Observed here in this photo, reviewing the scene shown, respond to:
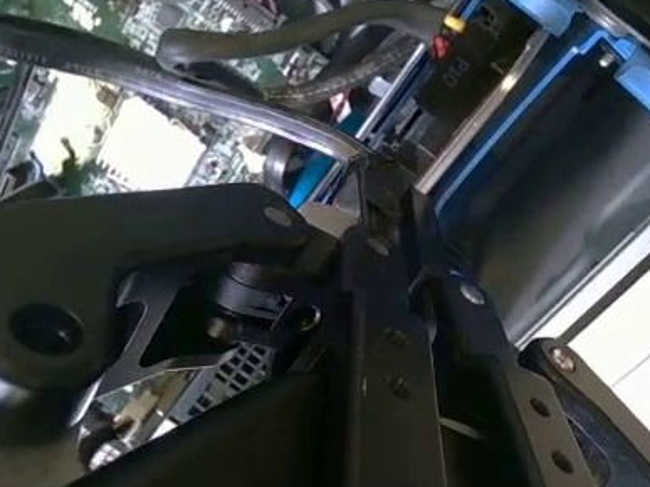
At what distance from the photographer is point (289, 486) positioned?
0.236 ft

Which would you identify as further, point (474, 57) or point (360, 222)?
point (474, 57)

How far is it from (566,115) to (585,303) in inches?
5.67

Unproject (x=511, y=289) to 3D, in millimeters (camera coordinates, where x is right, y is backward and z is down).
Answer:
(61, -213, 15)

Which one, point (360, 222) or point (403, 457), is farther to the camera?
point (360, 222)

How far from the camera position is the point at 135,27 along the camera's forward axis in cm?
32.0

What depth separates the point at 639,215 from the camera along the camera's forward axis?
0.169 m

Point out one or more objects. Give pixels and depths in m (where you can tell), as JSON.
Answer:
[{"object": "connector", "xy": [452, 32], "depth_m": 0.151}, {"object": "thin grey-black disk wire", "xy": [165, 69]}]

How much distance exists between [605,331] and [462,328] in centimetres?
27.1

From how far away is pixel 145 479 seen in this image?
0.216 ft

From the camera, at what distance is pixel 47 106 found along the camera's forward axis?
0.351 meters

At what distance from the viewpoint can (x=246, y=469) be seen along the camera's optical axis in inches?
2.83

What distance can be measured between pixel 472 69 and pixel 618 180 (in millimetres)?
73

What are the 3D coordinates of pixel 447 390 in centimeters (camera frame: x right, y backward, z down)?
(1.9, -10.1, 2.2)

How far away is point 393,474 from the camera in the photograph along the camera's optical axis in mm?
70

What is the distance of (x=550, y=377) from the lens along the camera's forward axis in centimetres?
10.6

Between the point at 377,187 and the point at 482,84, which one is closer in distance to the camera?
the point at 377,187

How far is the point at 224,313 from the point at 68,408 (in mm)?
41
